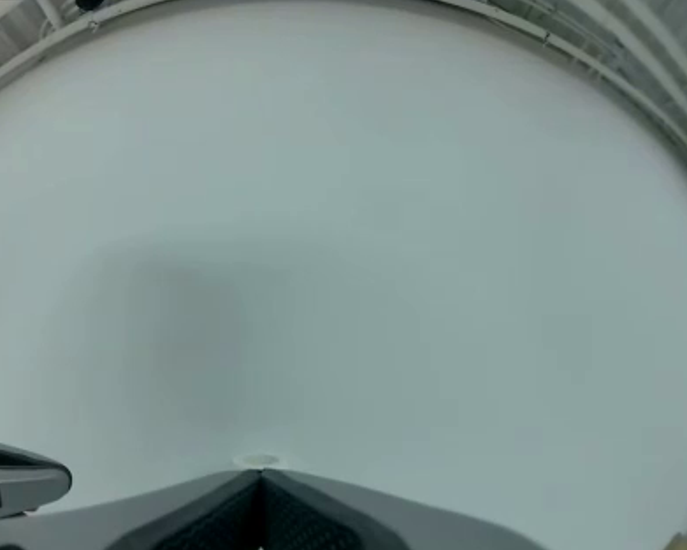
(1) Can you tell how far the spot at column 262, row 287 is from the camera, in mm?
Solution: Roughly 330 mm
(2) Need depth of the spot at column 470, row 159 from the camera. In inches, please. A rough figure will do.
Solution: Roughly 20 in
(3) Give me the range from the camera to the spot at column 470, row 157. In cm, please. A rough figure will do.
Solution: Roughly 50 cm
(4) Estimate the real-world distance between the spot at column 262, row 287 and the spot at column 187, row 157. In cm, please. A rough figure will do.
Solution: Roughly 27 cm
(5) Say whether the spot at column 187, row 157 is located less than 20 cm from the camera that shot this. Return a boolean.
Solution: False
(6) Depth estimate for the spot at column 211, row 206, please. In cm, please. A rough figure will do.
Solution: Roughly 36 cm
